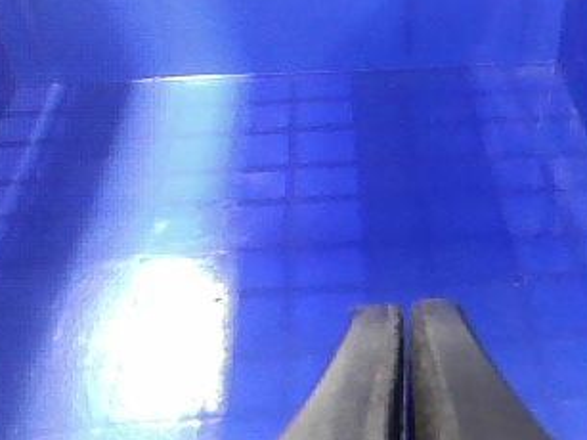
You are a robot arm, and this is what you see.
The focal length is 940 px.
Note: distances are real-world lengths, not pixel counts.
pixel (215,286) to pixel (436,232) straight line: 0.099 meters
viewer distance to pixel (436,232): 0.420 meters
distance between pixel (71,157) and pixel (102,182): 0.029 meters
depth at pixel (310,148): 0.481 meters
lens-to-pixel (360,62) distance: 0.534 meters
